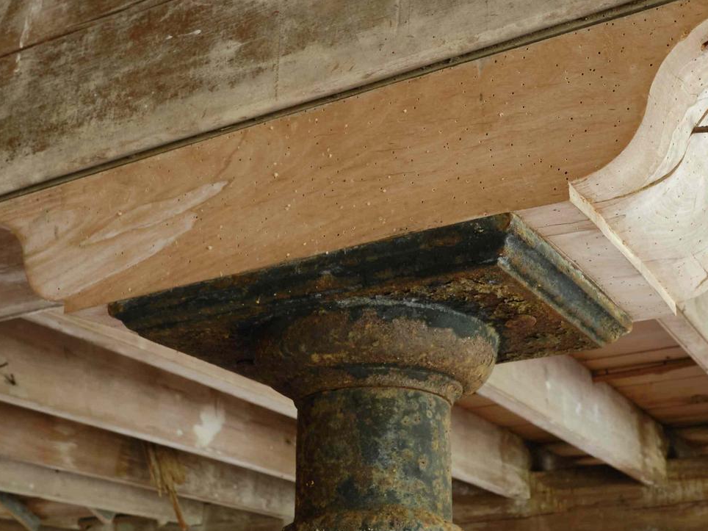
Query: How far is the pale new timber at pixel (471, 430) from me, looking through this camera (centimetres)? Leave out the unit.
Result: 254.0
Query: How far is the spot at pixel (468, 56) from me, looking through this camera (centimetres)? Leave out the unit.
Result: 126.8
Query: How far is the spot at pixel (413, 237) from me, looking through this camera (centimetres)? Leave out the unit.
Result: 123.7
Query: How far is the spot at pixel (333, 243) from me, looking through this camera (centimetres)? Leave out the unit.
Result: 126.1
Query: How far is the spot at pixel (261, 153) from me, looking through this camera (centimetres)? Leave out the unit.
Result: 131.7
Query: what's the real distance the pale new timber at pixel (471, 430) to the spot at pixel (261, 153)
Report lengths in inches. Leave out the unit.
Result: 51.7
